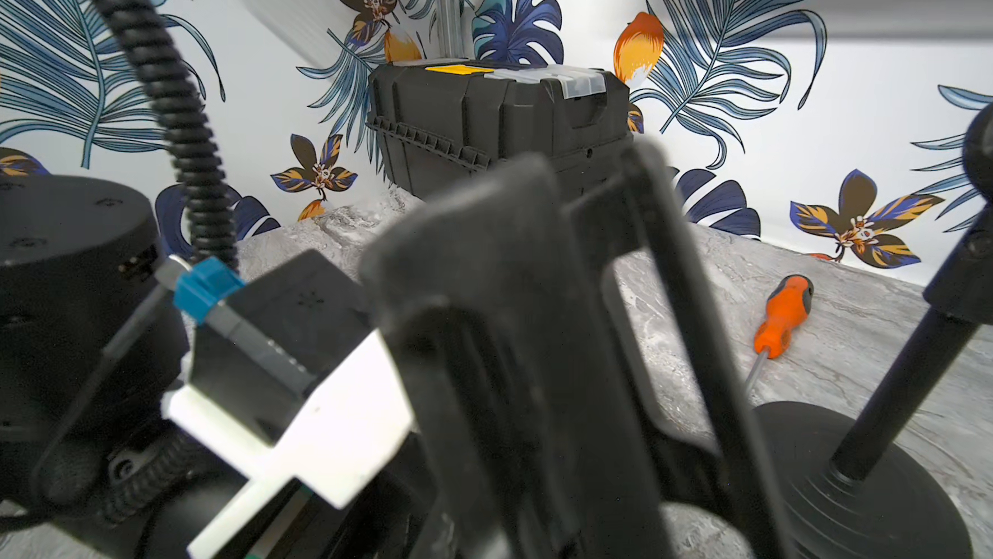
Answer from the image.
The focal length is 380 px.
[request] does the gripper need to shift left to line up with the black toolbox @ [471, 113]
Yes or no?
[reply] yes
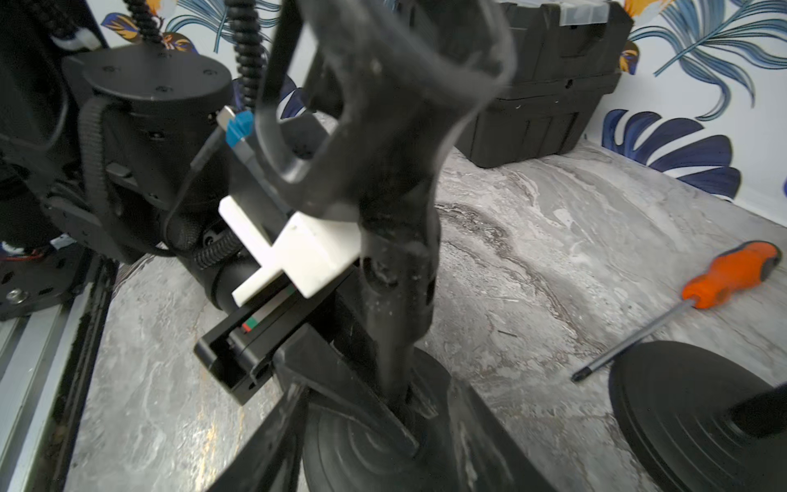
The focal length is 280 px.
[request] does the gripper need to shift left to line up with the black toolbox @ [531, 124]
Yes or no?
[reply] no
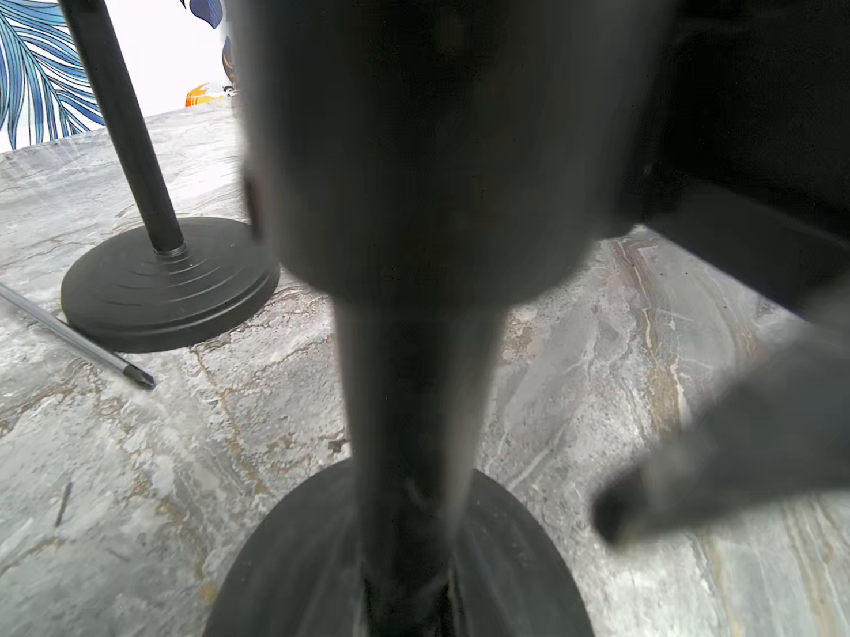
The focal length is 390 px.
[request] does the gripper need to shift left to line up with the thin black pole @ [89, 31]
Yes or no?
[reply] yes
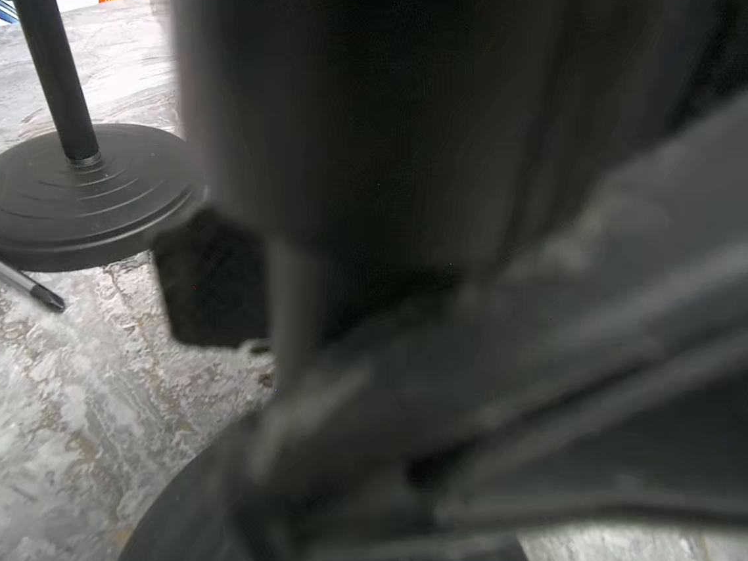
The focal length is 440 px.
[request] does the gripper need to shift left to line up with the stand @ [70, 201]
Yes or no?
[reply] yes
